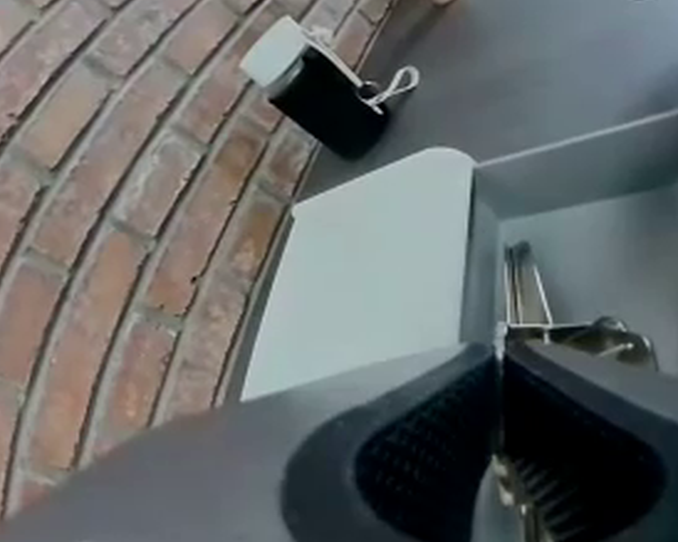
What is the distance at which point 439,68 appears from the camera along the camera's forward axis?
36.4cm

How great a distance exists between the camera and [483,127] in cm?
27.0

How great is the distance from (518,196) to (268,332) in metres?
0.166

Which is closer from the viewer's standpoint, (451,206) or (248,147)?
(451,206)

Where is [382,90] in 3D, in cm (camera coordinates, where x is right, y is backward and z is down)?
(4.4, -44.5, -22.7)

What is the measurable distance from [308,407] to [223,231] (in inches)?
15.25

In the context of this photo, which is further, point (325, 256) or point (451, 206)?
point (325, 256)

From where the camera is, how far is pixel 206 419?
82mm

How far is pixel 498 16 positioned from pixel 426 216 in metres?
0.311

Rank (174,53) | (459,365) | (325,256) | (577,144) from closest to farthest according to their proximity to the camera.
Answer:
1. (459,365)
2. (577,144)
3. (325,256)
4. (174,53)

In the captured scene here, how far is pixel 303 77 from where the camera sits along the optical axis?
334 millimetres

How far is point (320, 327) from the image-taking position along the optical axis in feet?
0.676

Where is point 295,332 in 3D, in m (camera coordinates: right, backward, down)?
(-0.024, -0.221, 0.034)

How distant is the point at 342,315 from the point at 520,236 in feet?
0.353

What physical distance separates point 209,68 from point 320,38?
0.557 feet

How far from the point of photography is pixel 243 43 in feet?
1.470

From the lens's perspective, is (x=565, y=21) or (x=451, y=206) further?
(x=565, y=21)

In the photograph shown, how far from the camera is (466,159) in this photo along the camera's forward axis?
16.5cm

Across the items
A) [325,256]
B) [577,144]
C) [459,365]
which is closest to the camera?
[459,365]

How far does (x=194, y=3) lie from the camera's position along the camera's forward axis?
0.407 meters

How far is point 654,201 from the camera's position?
5.56 inches

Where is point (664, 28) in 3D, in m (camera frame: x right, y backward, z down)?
(0.218, -0.153, -0.162)

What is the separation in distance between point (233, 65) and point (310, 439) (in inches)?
18.91
